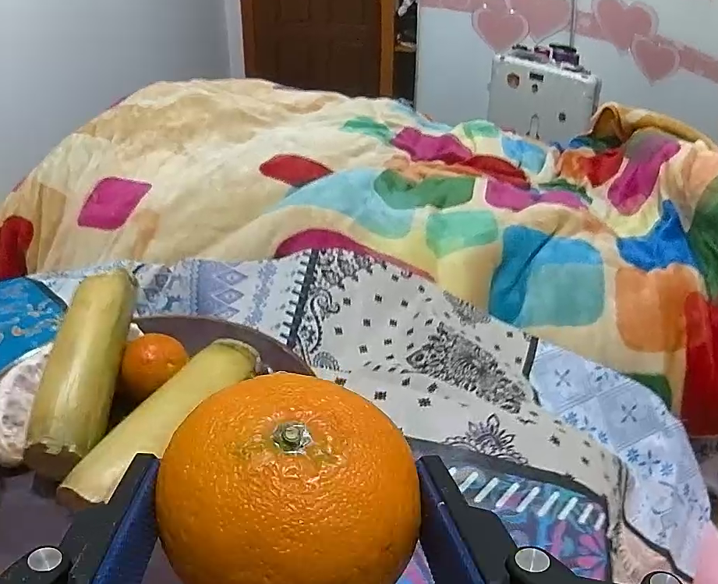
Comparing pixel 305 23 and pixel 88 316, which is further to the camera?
pixel 305 23

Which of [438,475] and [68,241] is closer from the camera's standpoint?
[438,475]

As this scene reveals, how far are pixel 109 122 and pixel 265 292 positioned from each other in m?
0.49

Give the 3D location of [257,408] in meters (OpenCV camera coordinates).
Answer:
(-0.022, 0.025, 0.100)

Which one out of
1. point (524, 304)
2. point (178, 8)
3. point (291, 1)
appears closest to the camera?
point (524, 304)

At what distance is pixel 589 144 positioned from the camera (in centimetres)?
92.5

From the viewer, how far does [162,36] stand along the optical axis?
187.5 cm

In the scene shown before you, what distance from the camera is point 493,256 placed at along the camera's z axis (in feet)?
1.50

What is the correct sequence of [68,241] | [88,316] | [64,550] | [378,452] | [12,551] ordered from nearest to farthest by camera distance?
1. [64,550]
2. [378,452]
3. [12,551]
4. [88,316]
5. [68,241]

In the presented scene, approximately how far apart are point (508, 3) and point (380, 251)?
1700mm

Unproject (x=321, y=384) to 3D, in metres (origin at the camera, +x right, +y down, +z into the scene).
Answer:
(-0.009, 0.022, 0.113)

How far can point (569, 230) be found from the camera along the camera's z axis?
1.686ft

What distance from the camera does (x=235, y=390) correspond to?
0.357 feet

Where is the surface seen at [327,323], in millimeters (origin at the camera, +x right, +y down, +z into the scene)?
(-23, 23, 356)

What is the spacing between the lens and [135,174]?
57.2 centimetres

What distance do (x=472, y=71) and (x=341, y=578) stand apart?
1.99 metres

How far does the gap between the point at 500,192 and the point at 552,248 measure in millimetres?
146

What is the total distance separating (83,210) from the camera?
0.54 m

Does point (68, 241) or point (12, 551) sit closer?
point (12, 551)

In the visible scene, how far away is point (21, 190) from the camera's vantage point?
0.60 m

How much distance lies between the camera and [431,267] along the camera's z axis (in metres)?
0.45

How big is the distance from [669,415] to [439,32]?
1.78 metres

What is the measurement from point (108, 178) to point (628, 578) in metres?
0.72
